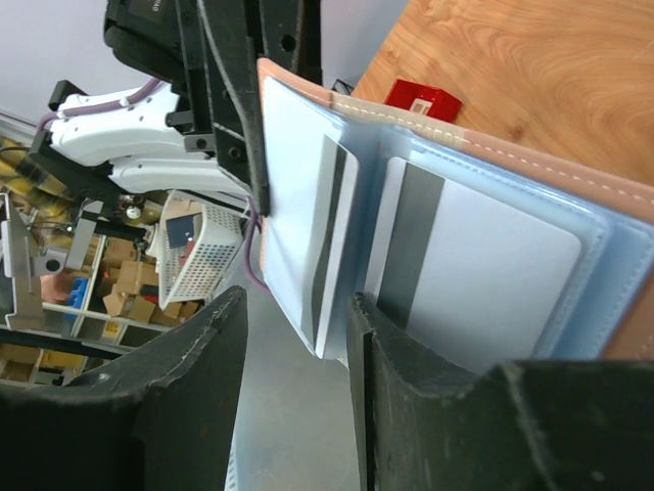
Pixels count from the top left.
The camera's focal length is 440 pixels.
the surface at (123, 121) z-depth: 15.8 inches
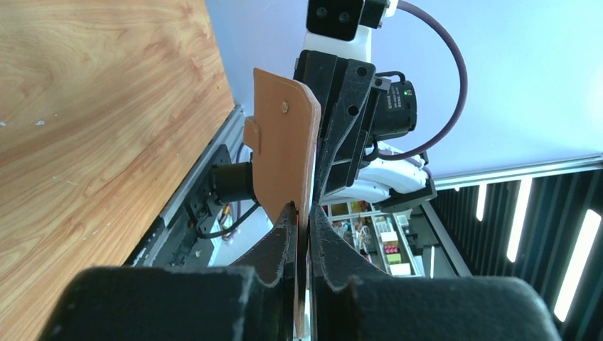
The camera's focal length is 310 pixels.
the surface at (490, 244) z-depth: 161.7 inches
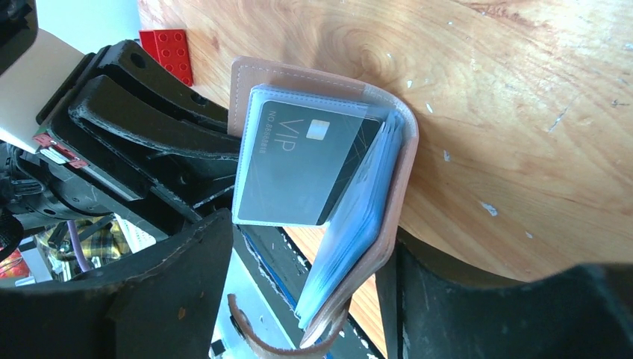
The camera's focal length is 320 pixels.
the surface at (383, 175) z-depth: 4.6 inches
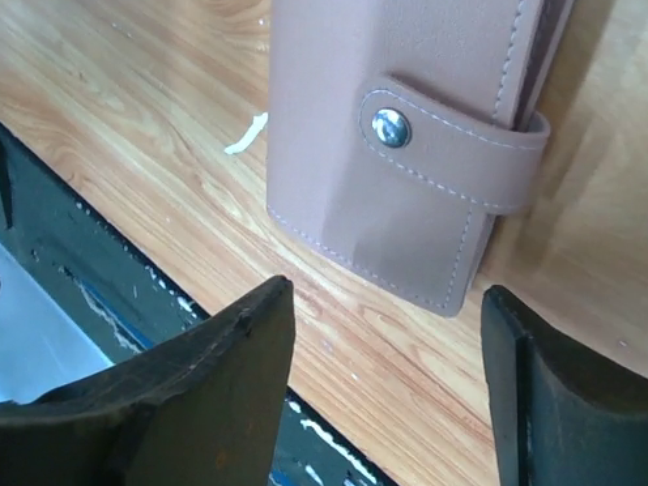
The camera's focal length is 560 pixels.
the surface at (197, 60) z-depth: 8.3 inches
